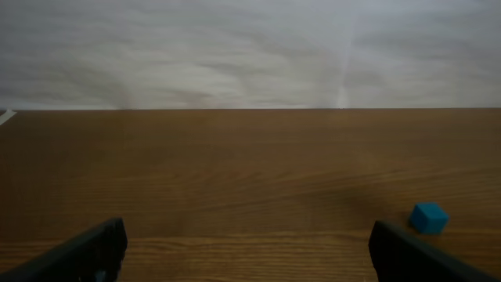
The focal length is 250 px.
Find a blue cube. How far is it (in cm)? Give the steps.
Position in the image: (430, 218)
Edges: (428, 203), (428, 234)
Size in pixels = 234 - 203 = 31 px
Real size ≈ 3.8 cm
Distance from the camera = focal length × real size / size in pixels = 250 × 3.8 / 31 = 30.6 cm
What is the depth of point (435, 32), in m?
0.57
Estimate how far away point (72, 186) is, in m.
0.38
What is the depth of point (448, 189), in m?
0.38
